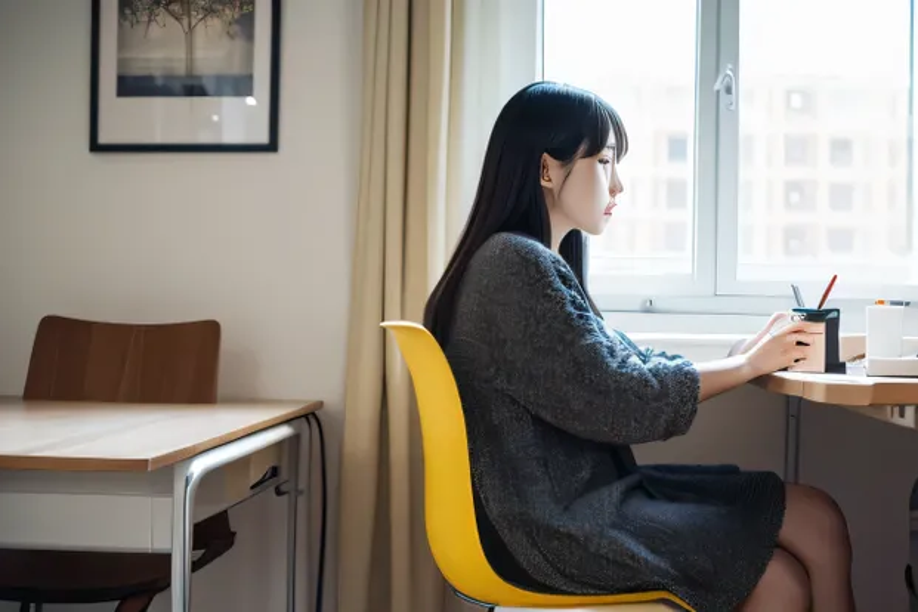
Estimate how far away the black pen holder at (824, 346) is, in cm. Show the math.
Edge pixels: (818, 309), (818, 372)
Physical size ≈ 9.6 cm
Size in pixels = 372 - 309 = 63 px
Focal length ≈ 930 px
Depth = focal length * physical size / size in pixels = 930 * 9.6 / 63 = 141.7 cm
